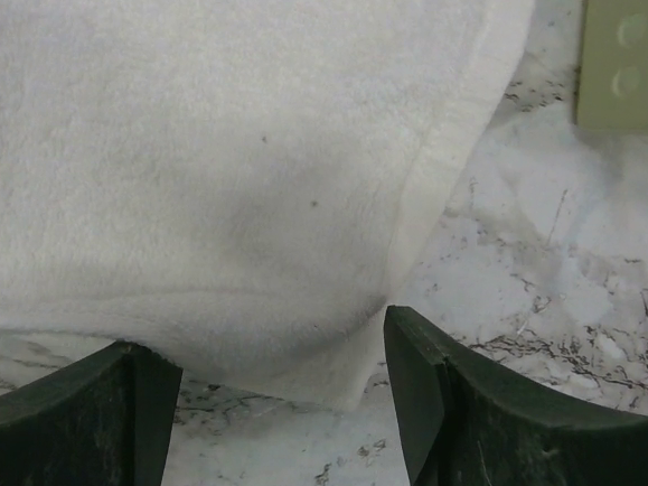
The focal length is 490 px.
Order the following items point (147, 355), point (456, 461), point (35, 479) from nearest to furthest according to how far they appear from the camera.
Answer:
point (35, 479)
point (456, 461)
point (147, 355)

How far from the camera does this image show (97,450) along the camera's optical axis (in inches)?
3.22

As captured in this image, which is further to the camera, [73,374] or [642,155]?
[642,155]

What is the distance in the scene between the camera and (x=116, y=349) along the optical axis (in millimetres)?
102

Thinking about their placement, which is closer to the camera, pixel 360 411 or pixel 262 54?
pixel 262 54

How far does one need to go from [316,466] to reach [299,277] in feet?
0.254

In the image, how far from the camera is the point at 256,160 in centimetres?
14.2

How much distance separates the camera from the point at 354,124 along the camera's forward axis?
0.148 m

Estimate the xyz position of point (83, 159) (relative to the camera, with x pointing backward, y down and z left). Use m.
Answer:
(-0.131, -0.023, 0.066)

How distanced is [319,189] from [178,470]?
108 mm

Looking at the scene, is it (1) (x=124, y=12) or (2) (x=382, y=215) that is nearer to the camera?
(1) (x=124, y=12)

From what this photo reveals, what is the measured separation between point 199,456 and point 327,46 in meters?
0.140

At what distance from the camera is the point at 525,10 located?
0.157 metres

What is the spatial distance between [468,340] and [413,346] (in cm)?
8.1

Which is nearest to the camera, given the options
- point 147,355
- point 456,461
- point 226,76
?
point 456,461

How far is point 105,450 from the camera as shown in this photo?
85 mm

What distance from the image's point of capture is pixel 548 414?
66 millimetres

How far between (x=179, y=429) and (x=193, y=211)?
0.076 m

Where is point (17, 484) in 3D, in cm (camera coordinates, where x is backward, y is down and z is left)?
(-5.9, 3.0, 3.9)

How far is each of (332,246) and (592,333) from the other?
0.409ft

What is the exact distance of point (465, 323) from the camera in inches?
7.23

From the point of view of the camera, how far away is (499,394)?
7.9 cm

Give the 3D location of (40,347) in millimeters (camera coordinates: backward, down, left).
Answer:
(-143, 32, 86)
